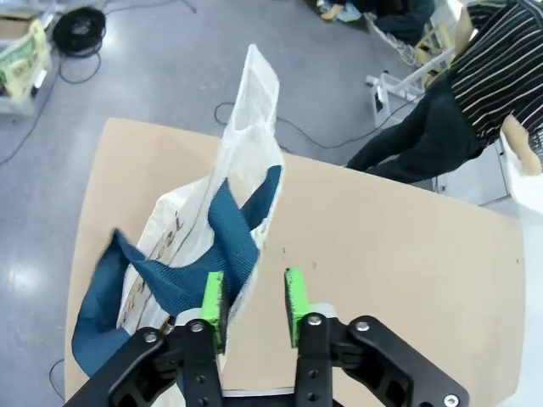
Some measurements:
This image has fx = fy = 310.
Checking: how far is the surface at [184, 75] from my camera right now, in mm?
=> The depth is 1494mm.
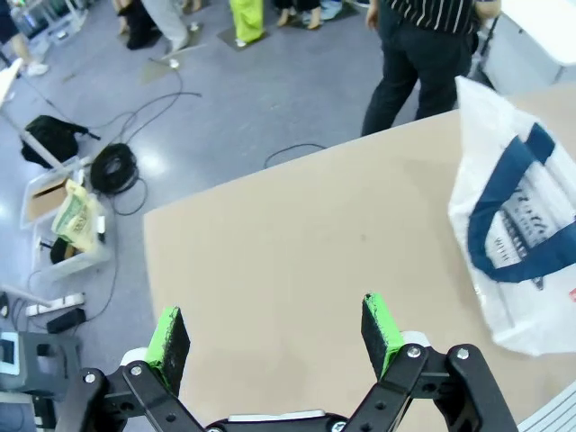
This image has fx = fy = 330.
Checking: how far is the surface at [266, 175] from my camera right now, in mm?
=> The depth is 599mm.
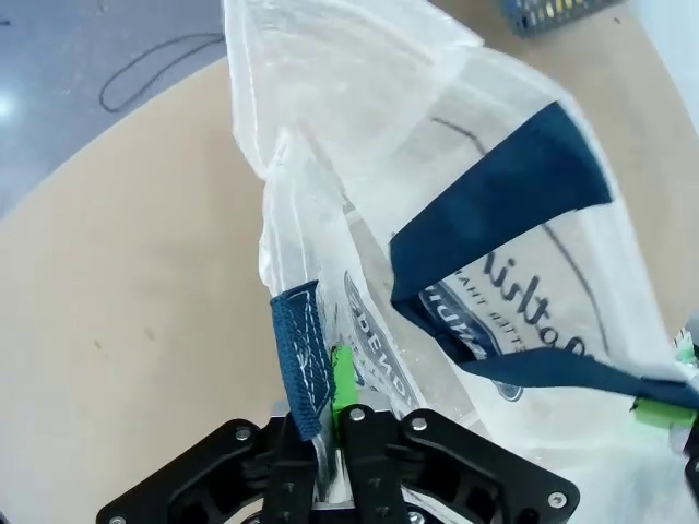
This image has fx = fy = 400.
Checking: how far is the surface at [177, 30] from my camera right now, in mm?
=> The depth is 1132mm.
